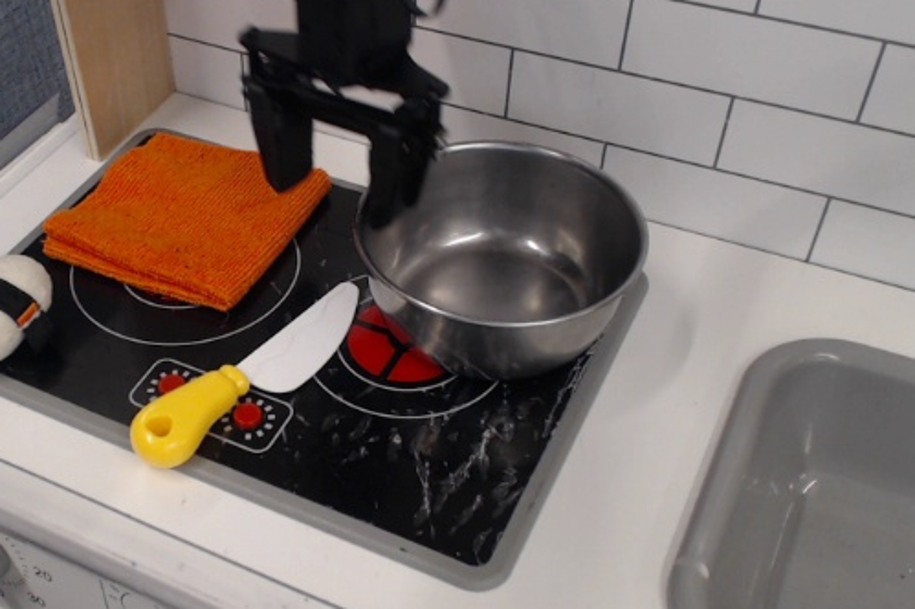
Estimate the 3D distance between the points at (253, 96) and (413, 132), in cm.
7.6
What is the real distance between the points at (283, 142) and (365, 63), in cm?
6.1
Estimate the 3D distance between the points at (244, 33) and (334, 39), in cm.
5.8
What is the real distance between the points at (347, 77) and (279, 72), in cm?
4.5
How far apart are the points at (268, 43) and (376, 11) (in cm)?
5.4
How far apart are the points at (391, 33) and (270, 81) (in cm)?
5.6
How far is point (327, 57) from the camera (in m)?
0.447
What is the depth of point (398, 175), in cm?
45.5
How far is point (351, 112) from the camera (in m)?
0.463
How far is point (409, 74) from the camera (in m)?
0.448
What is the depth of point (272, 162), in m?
0.495
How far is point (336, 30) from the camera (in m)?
0.436
